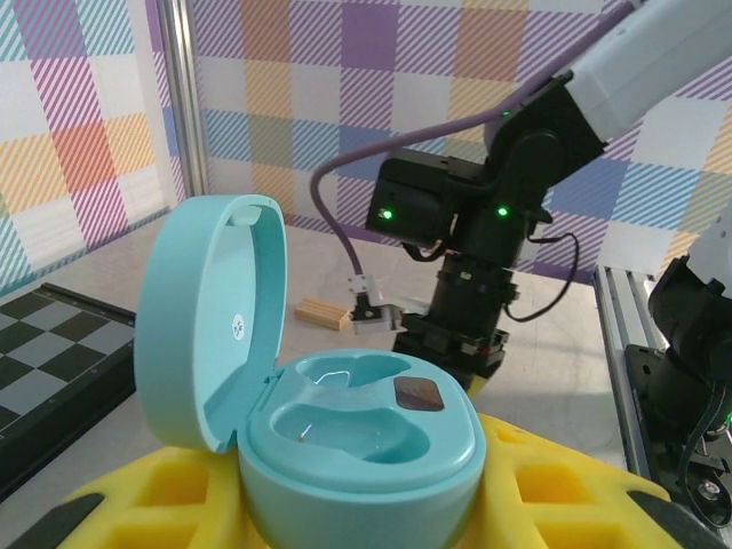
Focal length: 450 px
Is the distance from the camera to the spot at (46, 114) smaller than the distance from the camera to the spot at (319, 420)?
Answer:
no
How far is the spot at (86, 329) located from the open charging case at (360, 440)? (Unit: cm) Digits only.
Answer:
45.2
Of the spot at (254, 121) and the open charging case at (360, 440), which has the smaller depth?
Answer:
open charging case at (360, 440)
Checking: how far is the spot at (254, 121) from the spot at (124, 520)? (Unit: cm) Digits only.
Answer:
81.6
